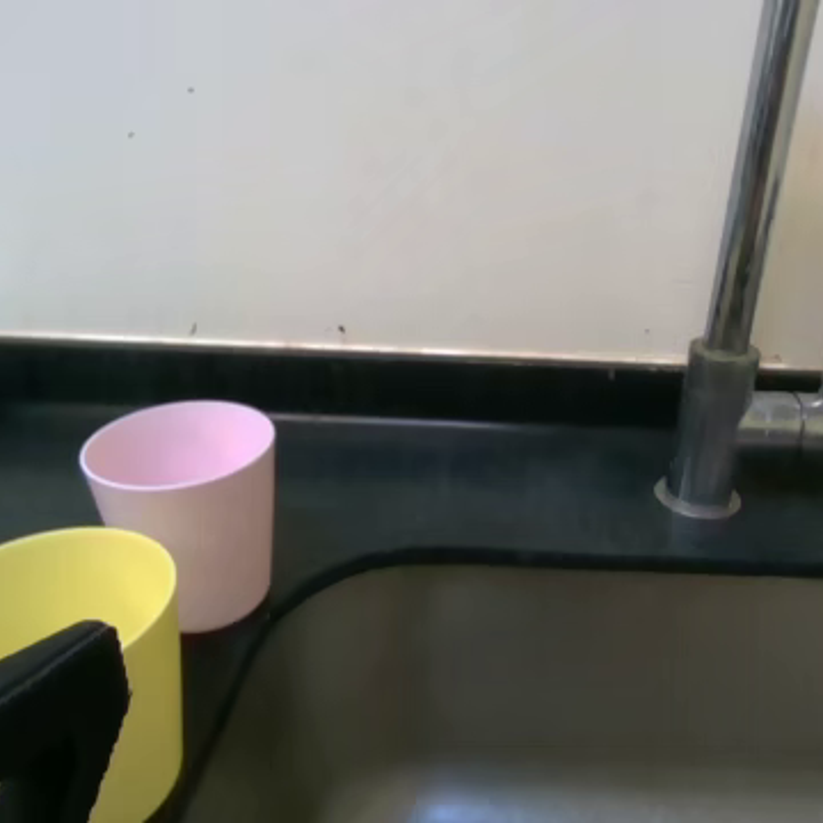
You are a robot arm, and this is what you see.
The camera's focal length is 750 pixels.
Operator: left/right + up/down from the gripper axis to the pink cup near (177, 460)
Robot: 0.143 m left and 0.102 m down
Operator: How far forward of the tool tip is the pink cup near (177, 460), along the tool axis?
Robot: ~0.211 m
